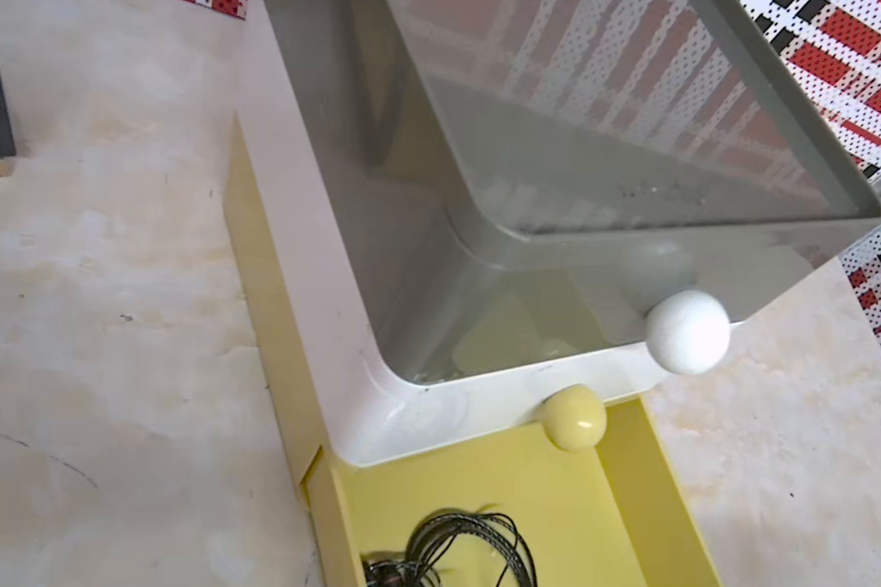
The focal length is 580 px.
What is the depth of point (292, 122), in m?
0.221
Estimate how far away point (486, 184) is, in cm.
13.6
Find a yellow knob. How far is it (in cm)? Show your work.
Location: (570, 412)
Endpoints: (547, 435), (603, 404)
Apparent size = sqrt((603 - 547)^2 + (435 - 404)^2) = 64 px
True size: about 2.7 cm
Distance = focal length * true size / apparent size = 580 * 2.7 / 64 = 24.5 cm
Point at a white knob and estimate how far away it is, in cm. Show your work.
Location: (690, 330)
Endpoints: (670, 297), (706, 370)
Apparent size = sqrt((706 - 670)^2 + (370 - 297)^2) = 81 px
True size: about 2.6 cm
Distance = focal length * true size / apparent size = 580 * 2.6 / 81 = 18.6 cm
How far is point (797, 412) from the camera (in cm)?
51.7
